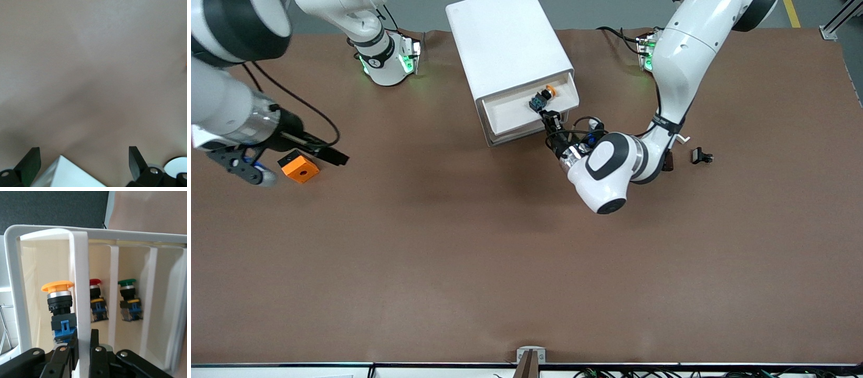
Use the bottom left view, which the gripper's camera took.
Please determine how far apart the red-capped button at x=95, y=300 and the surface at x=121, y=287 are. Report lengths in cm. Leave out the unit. 6.0
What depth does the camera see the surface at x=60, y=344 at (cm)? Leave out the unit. 15.8
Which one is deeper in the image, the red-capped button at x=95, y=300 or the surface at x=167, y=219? surface at x=167, y=219
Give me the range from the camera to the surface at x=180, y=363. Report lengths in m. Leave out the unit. 0.302
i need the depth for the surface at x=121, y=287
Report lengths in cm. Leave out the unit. 29.0
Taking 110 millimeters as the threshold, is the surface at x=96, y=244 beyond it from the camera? yes
